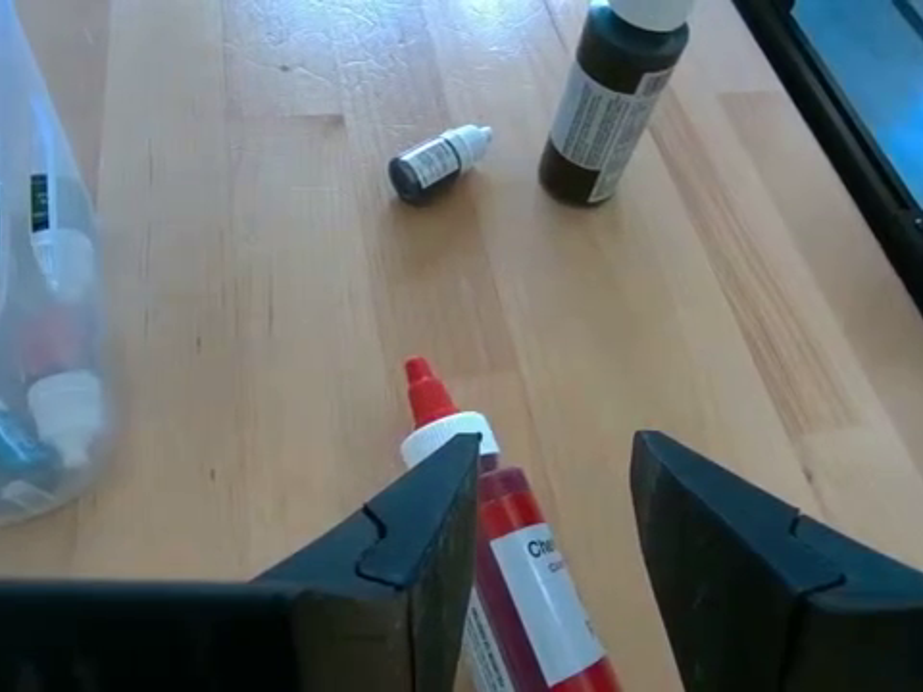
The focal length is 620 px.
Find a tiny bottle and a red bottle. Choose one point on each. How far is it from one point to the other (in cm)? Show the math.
Tiny bottle: at (427, 170), depth ≈ 23.9 cm
Red bottle: at (535, 652), depth ≈ 14.9 cm
Offset in the image plane ≈ 14.6 cm
Depth offset = 23.9 − 14.9 = 9.0 cm
Straight-line distance = √(offset in the image plane² + depth offset²) = √(14.6² + 9.0²) = 17.2 cm
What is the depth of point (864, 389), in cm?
24.4
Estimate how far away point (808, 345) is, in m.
0.249
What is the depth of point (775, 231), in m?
0.277
